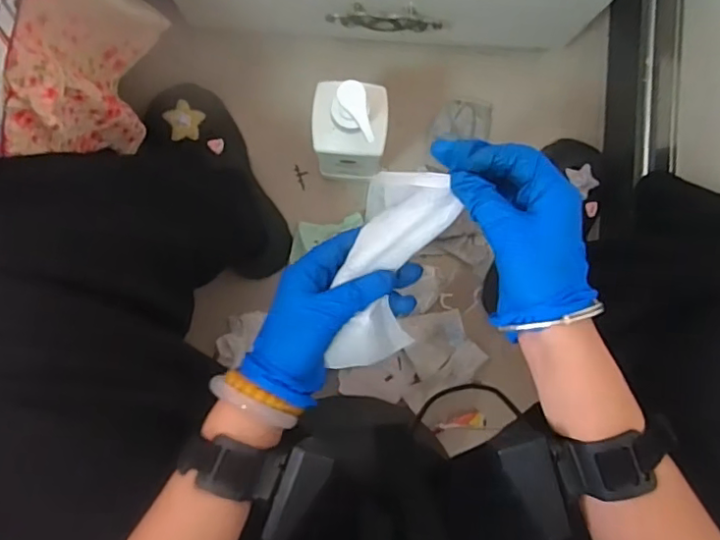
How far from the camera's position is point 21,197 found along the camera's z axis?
43.5 cm

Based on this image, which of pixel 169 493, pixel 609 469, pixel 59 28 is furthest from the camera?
pixel 59 28

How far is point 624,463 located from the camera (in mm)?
320

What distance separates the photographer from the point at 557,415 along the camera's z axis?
1.133ft

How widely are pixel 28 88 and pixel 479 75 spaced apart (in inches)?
23.70

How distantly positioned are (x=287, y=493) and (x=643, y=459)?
226 mm

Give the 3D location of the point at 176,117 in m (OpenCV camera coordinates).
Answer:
(-0.231, -0.192, 0.728)

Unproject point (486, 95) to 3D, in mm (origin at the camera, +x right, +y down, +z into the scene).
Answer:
(192, -263, 852)

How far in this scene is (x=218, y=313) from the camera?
0.666 metres

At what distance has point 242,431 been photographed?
15.01 inches

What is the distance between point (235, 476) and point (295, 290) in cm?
12.8

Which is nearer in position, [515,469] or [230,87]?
[515,469]

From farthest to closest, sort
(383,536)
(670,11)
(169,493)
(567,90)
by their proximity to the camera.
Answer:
(567,90), (670,11), (383,536), (169,493)

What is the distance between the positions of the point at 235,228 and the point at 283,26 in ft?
0.921

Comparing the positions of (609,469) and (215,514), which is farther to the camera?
(215,514)

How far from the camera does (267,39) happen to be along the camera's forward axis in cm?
76.8

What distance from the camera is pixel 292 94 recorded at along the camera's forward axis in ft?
2.596

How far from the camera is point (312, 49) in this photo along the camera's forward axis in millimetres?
772

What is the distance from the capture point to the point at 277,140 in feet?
2.672

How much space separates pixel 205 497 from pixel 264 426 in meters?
0.056

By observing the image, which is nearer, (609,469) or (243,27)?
(609,469)

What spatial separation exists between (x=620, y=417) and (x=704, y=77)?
0.499 m

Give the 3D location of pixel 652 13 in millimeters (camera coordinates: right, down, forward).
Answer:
(384, -337, 731)
